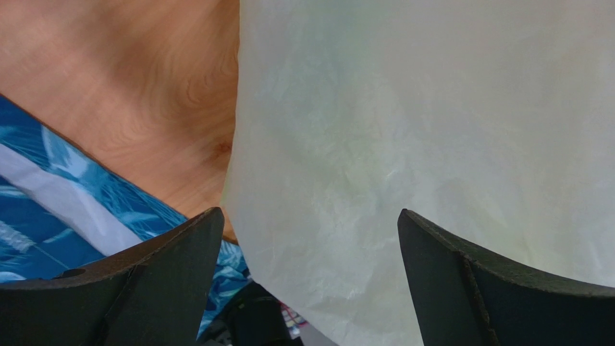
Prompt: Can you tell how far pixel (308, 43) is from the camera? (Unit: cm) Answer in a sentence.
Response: Measured from the camera, pixel (308, 43) is 22.0 cm away.

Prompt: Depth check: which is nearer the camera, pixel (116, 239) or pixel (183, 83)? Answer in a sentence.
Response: Looking at pixel (116, 239) and pixel (183, 83), the camera sits closer to pixel (183, 83).

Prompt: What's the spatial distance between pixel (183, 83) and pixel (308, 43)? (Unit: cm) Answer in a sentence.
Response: The distance of pixel (183, 83) from pixel (308, 43) is about 9.2 cm.

